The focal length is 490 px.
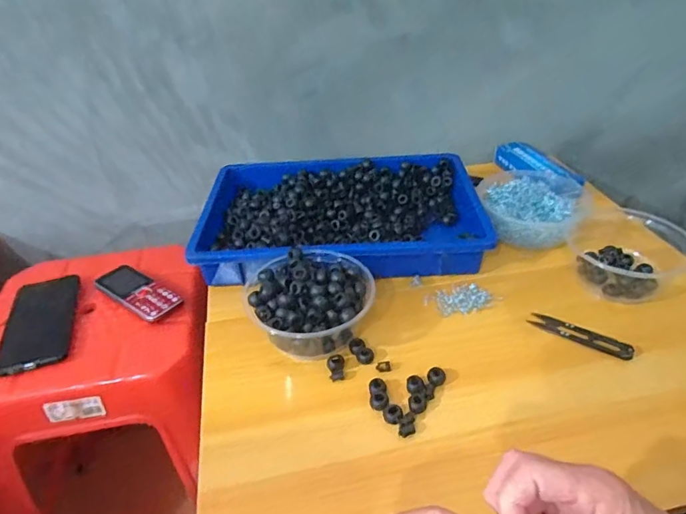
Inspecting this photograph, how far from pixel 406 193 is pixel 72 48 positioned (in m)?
0.49

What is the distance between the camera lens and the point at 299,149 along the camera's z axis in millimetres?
790

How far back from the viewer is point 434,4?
703 millimetres

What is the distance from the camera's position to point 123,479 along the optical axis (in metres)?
0.96

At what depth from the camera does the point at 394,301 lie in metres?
0.58

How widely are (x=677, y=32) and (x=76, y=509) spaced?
1.33 metres

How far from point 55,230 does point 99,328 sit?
0.28 m

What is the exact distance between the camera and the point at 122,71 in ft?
2.23

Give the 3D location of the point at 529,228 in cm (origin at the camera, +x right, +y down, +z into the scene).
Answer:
(23.7, -3.7, 62.5)

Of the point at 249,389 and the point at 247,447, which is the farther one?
the point at 249,389

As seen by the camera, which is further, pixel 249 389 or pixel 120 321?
pixel 120 321

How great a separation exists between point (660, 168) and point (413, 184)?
55.8cm

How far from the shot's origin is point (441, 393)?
1.540ft

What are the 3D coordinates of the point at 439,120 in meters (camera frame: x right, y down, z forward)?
(0.158, -0.223, 0.803)

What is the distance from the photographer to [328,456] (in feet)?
1.41

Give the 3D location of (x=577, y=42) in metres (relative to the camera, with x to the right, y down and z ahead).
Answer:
(0.379, -0.347, 0.795)

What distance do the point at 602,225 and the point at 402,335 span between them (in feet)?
1.15

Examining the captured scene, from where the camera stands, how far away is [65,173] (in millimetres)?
746

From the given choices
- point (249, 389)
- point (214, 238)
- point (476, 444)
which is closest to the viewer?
point (476, 444)

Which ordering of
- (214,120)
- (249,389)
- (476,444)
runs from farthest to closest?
(214,120), (249,389), (476,444)

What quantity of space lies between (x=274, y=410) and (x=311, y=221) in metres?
0.28

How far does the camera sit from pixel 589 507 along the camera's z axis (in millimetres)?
244

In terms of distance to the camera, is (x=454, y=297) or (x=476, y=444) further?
(x=454, y=297)
